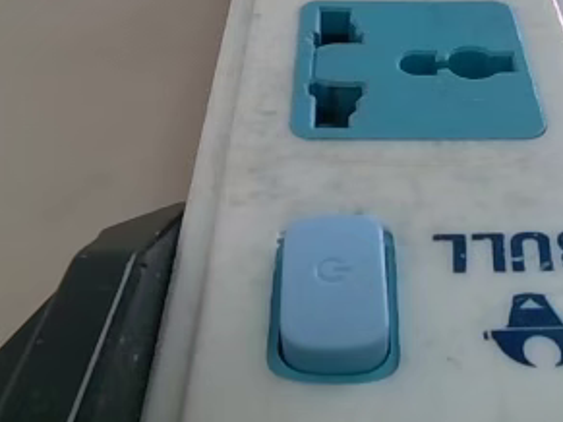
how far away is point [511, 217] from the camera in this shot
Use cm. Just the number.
8.5
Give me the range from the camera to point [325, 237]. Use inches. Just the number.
3.2
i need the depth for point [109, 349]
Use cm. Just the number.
6.9
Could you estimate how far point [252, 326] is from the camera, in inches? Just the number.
3.0
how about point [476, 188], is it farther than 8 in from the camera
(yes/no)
no
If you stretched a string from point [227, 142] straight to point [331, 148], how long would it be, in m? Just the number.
0.014
